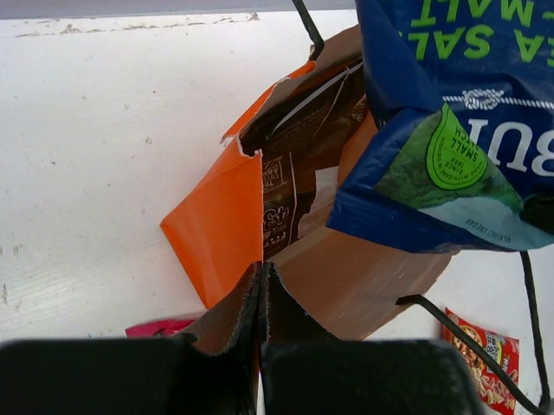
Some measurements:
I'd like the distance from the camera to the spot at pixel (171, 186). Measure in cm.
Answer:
Roughly 38.6 cm from the viewpoint.
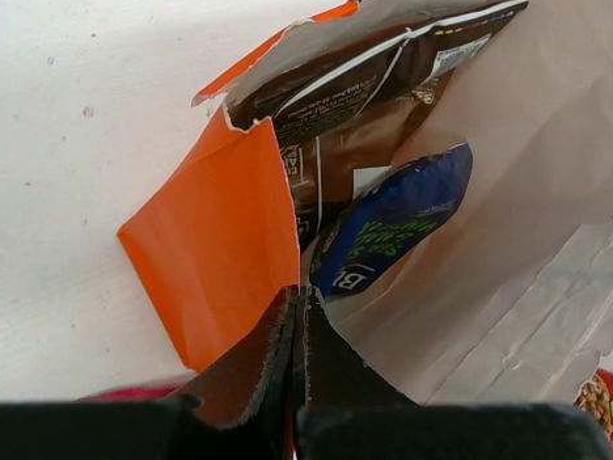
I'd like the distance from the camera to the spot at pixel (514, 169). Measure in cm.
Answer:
Roughly 29.9 cm from the viewpoint.
